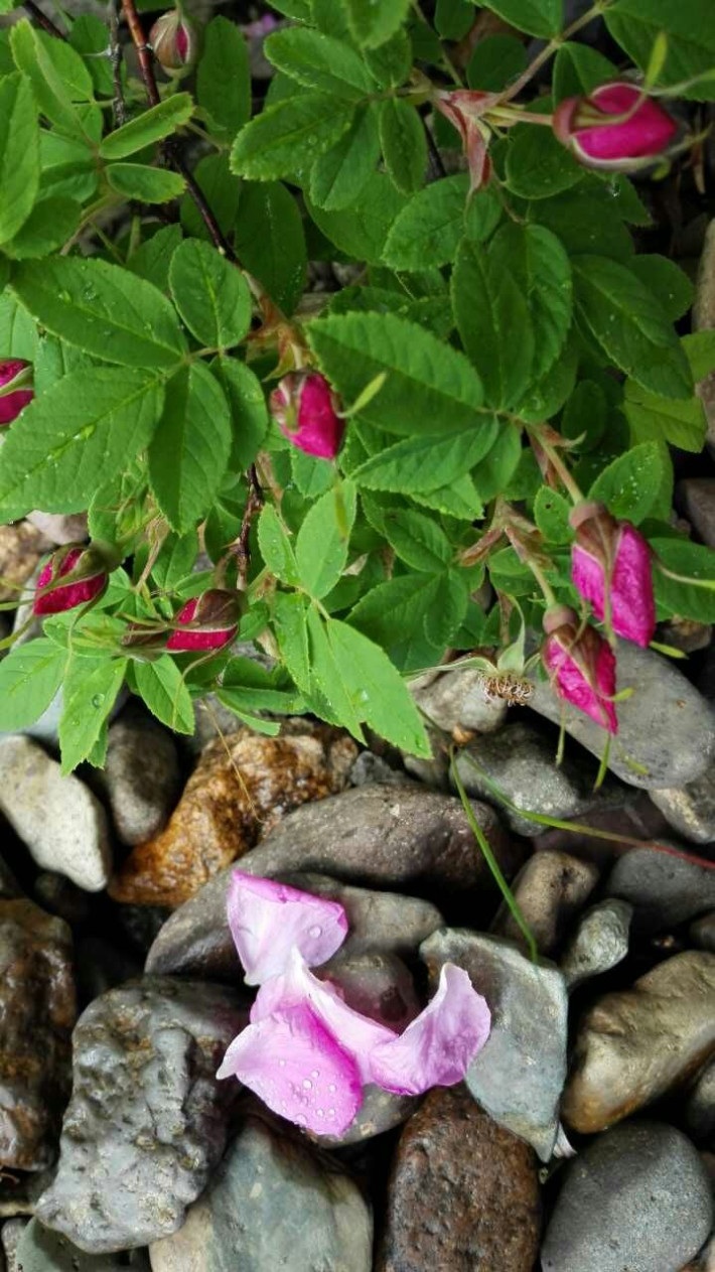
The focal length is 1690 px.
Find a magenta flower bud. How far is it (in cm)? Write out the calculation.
Location: (613, 571)
Endpoints: (585, 503), (646, 648)
Span in the image = √((646 − 585)² + (648 − 503)²) = 157 px
Real span ≈ 2.5 cm
Depth = focal length × real span / span in the image = 1690 × 2.5 / 157 = 26.9 cm
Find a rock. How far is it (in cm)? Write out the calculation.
Location: (217, 947)
Endpoints: (155, 939), (438, 910)
Span in the image = √((438 − 155)² + (939 − 910)²) = 284 px
Real span ≈ 6.9 cm
Depth = focal length × real span / span in the image = 1690 × 6.9 / 284 = 41.1 cm
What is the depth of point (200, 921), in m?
0.416
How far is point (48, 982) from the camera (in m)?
0.412
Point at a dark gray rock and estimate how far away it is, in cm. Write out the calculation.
Location: (141, 1112)
Endpoints: (96, 1252), (184, 982)
Span in the image = √((184 − 96)² + (1252 − 982)²) = 284 px
Real span ≈ 6.5 cm
Depth = focal length × real span / span in the image = 1690 × 6.5 / 284 = 38.7 cm
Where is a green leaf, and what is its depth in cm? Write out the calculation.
Location: (407, 369)
Endpoints: (309, 327), (477, 415)
Span in the image = √((477 − 309)² + (415 − 327)²) = 190 px
Real span ≈ 3.1 cm
Depth = focal length × real span / span in the image = 1690 × 3.1 / 190 = 27.6 cm
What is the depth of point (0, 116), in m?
0.276
